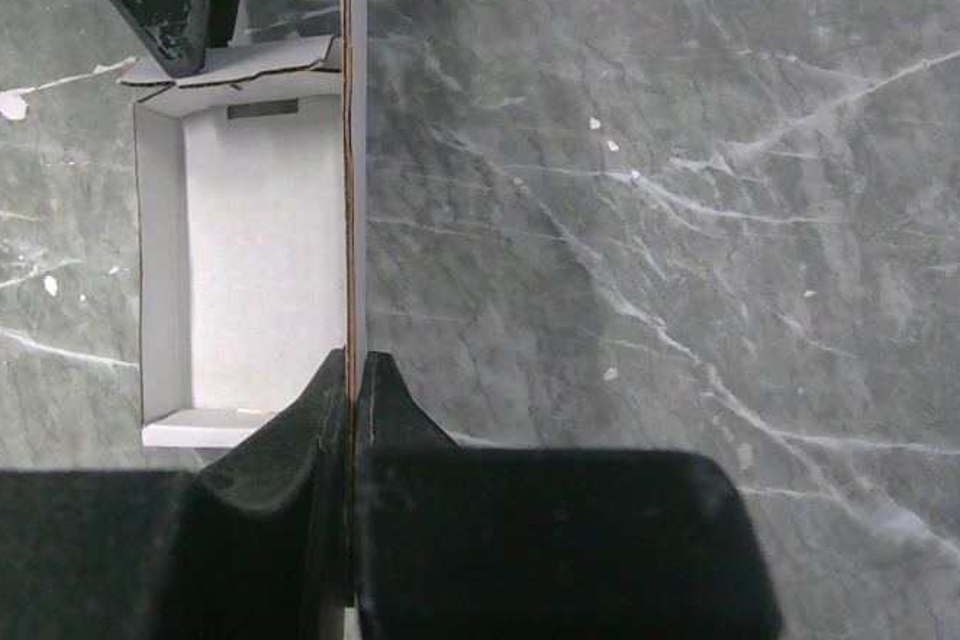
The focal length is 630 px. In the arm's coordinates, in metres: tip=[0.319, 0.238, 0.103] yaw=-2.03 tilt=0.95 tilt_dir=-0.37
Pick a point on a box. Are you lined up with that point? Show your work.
Box: at (247, 128)
Going straight down, the gripper lands at: (404, 356)
Gap right in the image ≈ -0.063 m
Gap up in the image ≈ 0.091 m
Image right, in the arm's axes = (cos(yaw), sin(yaw)) = (cos(-2.03), sin(-2.03)) = (-0.443, -0.896)
Image up, in the arm's axes = (-sin(yaw), cos(yaw)) = (0.896, -0.443)
Move = gap right × image right + gap up × image up = -0.063 × (-0.443, -0.896) + 0.091 × (0.896, -0.443) = (0.109, 0.016) m
Target = tip + move = (0.319, 0.238) + (0.109, 0.016) = (0.428, 0.254) m
Length of the move = √(0.109² + 0.016²) = 0.110 m
Lined up (within 0.02 m)? 0.110 ≥ 0.02, so no
